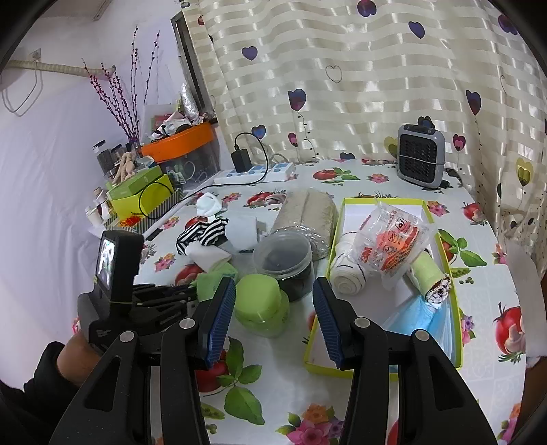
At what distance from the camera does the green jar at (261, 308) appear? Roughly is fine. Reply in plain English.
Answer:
Looking through the camera, the green jar at (261, 308) is about 7in away.
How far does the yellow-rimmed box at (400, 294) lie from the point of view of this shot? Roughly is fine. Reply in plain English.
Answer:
The image puts the yellow-rimmed box at (400, 294) at a depth of 8in.
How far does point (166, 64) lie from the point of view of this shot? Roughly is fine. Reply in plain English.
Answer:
Measured from the camera, point (166, 64) is 23in away.
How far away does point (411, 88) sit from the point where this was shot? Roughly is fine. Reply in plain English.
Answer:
The camera depth at point (411, 88) is 14in.
